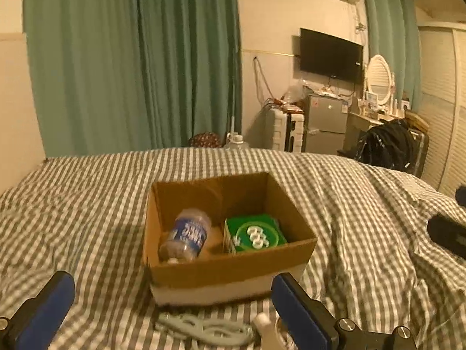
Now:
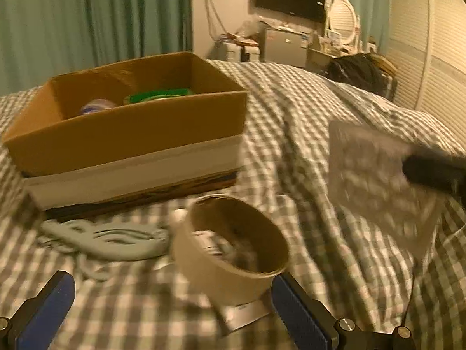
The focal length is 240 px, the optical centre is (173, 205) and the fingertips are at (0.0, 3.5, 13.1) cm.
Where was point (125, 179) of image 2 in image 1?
[227, 293]
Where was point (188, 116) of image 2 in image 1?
[277, 260]
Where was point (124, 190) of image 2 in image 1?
[224, 298]
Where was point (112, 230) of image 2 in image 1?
[214, 325]
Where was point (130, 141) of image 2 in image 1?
[238, 274]
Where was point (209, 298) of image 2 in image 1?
out of view
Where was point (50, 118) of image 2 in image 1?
[158, 230]
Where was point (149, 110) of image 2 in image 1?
[255, 259]
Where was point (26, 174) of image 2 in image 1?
[158, 288]
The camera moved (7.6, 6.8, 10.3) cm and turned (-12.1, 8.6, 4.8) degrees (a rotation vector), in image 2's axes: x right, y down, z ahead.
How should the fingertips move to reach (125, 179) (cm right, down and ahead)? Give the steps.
Same point in image 1: (227, 293)
Lens distortion: too large to triangulate
Depth ≈ 21.2 cm
Right of the camera = (x - centre x) × depth / focal length = (125 - 173) × 21.2 / 240 = -4.2 cm
Down from the camera = (y - centre y) × depth / focal length = (179 - 205) × 21.2 / 240 = -2.3 cm
From the fingertips = (right, down, depth) - fingertips = (-4.2, -2.3, 21.2) - (0.0, 3.5, 13.1) = (-4.2, -5.8, 8.1) cm
Between the fingers? no
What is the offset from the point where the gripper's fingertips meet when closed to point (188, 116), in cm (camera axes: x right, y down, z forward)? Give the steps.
Same point in image 1: (277, 260)
Lens distortion: too large to triangulate
Depth ≈ 18.4 cm
Right of the camera ≈ 1.2 cm
Down from the camera ≈ -7.1 cm
From the fingertips = (right, down, depth) - fingertips = (1.2, -7.1, 18.4) - (0.0, 3.5, 13.1) = (1.2, -10.6, 5.3) cm
Between the fingers? no
